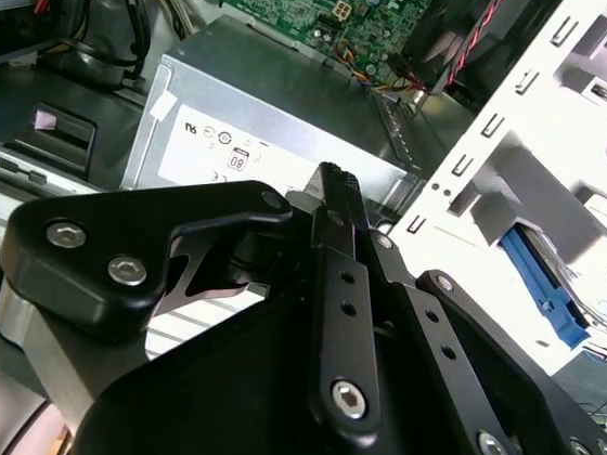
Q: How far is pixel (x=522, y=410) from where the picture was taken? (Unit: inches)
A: Seen from the camera, pixel (x=522, y=410) lies at a depth of 3.5 inches.
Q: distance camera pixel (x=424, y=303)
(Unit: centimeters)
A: Pixel (x=424, y=303) is at a depth of 9.7 centimeters.
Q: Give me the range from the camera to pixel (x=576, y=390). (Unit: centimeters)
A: The camera is separated from pixel (x=576, y=390) by 179.7 centimeters.
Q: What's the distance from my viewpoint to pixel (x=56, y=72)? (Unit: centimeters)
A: The camera is separated from pixel (x=56, y=72) by 33.4 centimeters.
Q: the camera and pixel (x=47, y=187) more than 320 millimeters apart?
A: no
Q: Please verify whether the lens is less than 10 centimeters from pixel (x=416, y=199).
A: no
